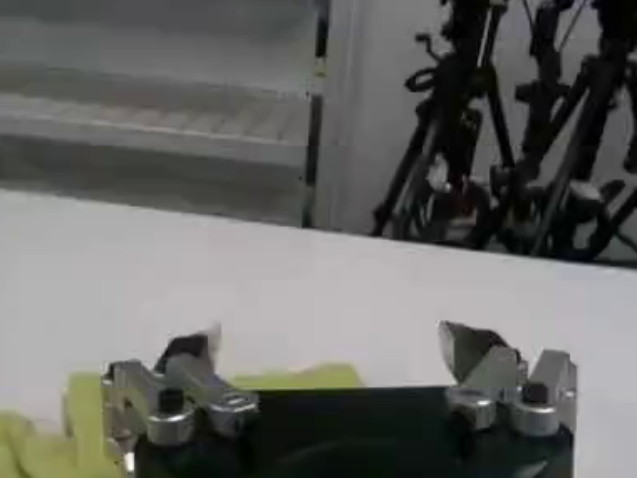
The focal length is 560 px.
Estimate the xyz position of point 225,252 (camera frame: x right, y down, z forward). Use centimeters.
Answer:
(-7.3, 1.0, 43.9)

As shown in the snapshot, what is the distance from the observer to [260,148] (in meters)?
0.918

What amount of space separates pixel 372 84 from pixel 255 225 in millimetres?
963

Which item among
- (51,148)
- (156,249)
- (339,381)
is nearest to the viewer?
(339,381)

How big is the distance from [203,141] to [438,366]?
2.290ft

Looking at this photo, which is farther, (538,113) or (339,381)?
(538,113)

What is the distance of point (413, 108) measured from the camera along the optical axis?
4.490 ft

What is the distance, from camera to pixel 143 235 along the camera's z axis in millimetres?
451

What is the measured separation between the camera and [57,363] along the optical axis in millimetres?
308

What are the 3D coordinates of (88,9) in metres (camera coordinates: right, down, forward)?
(-0.522, -0.519, 1.238)

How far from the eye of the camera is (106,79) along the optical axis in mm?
1239

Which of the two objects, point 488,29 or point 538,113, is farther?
point 538,113

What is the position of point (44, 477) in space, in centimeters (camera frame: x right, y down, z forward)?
(-11.7, 10.1, 23.8)

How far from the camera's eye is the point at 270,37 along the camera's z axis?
121.3 cm

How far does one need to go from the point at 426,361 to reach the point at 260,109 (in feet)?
2.874

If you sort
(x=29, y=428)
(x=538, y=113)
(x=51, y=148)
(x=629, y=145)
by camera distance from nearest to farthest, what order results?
1. (x=29, y=428)
2. (x=538, y=113)
3. (x=629, y=145)
4. (x=51, y=148)

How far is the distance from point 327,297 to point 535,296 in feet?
0.519

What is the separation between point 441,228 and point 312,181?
0.288 m

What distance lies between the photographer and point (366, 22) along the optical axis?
4.333 feet

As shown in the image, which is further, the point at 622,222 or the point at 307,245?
the point at 622,222

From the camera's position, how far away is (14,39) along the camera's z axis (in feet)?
4.223

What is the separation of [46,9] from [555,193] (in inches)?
46.20

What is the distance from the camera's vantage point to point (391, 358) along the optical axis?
33.6cm
